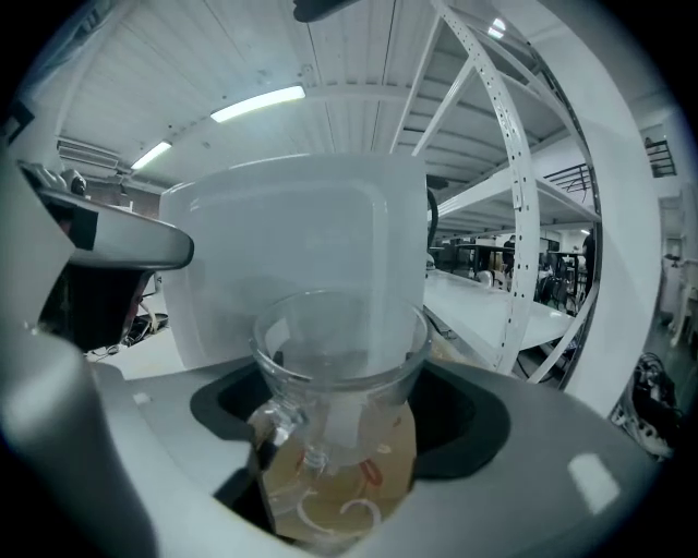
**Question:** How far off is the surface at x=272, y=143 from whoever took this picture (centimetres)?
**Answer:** around 235.7 centimetres

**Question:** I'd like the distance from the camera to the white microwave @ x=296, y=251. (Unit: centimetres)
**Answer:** around 13.2 centimetres

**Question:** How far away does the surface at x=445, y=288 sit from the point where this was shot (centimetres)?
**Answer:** around 91.7 centimetres

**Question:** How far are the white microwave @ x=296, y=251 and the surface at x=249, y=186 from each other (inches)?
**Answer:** around 2.9 inches

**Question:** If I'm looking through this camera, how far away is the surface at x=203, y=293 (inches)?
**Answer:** around 5.8 inches

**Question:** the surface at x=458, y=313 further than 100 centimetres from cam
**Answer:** no

